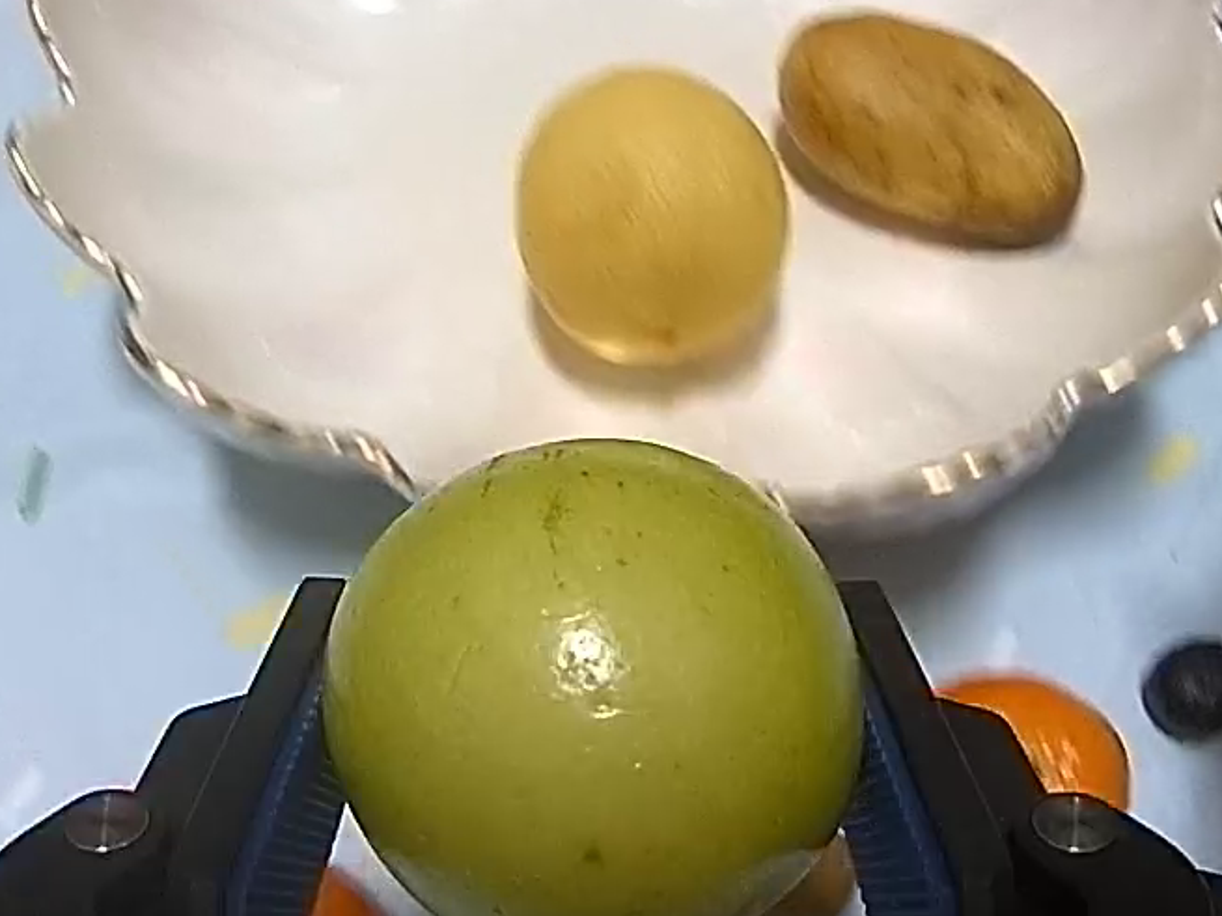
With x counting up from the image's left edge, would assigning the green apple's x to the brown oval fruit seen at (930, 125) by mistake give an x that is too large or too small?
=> too small
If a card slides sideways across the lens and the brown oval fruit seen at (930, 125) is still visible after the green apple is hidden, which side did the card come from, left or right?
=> left
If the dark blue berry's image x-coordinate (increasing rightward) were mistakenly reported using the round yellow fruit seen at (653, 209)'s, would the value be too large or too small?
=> too small
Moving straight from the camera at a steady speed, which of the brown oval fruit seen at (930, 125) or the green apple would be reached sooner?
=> the green apple
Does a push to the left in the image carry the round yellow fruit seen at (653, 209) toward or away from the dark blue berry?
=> away from
